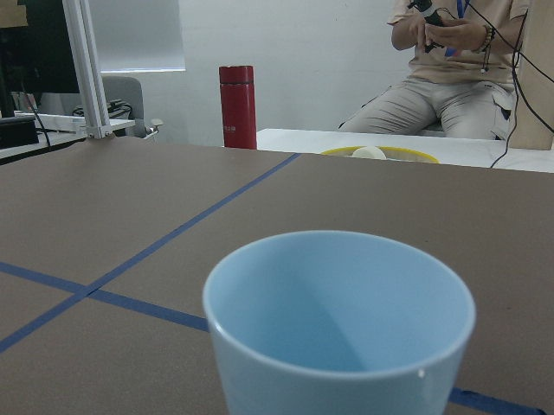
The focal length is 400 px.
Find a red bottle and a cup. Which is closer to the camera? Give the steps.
Red bottle: at (235, 106), depth ≈ 74.2 cm
Cup: at (338, 319), depth ≈ 15.6 cm
Comparison: 15.6 < 74.2
Closer: cup
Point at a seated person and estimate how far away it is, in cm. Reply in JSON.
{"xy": [451, 77], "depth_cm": 138.7}
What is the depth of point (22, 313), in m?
0.259
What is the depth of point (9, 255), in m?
0.337
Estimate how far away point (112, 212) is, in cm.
42.2
